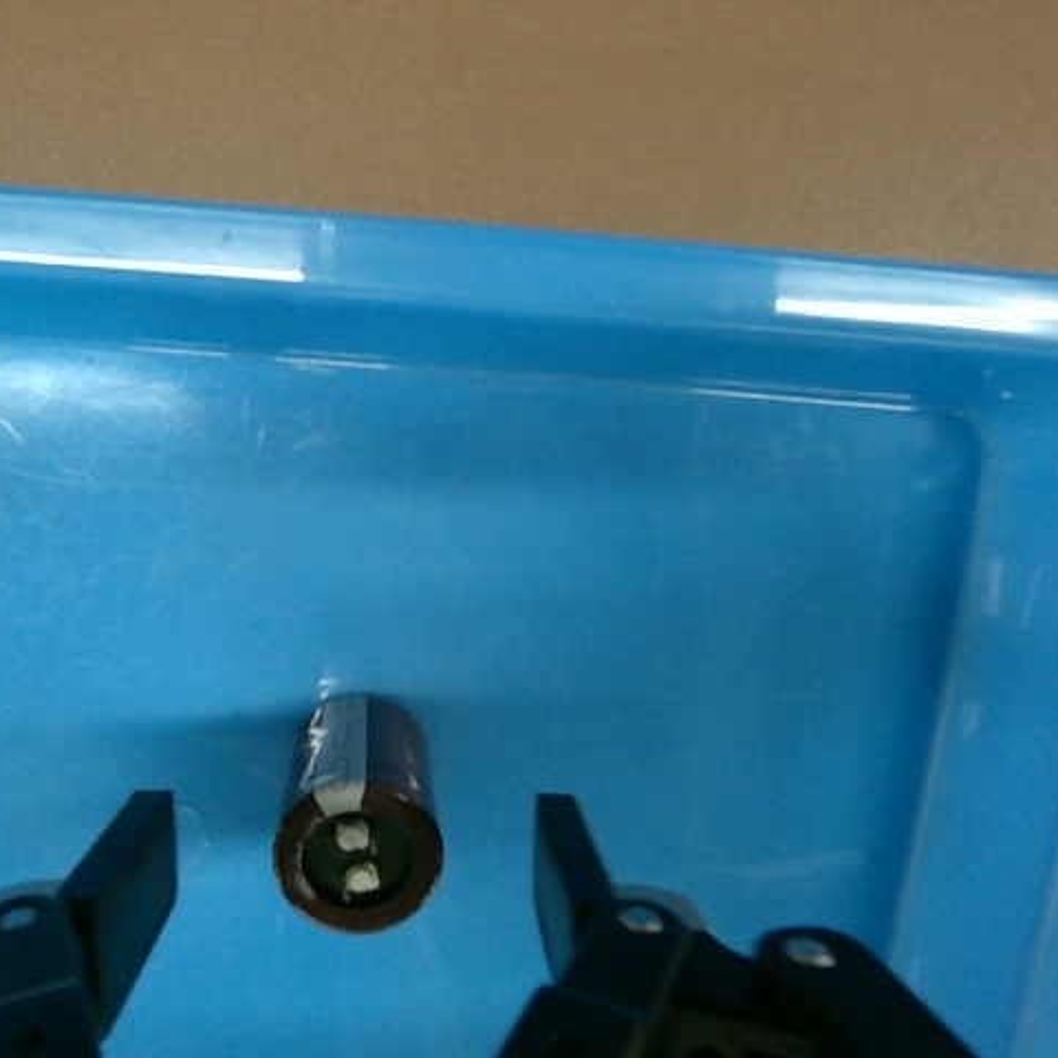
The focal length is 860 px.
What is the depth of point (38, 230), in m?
0.14
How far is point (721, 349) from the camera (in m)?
0.16
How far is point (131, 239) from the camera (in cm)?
13.8
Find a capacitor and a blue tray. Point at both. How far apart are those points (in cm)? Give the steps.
Capacitor: at (358, 849), depth ≈ 14.7 cm
Blue tray: at (710, 541), depth ≈ 18.4 cm
Difference across the image ≈ 9.1 cm
Depth difference = 18.4 − 14.7 = 3.7 cm
Straight-line distance = √(difference across the image² + depth difference²) = √(9.1² + 3.7²) = 9.8 cm
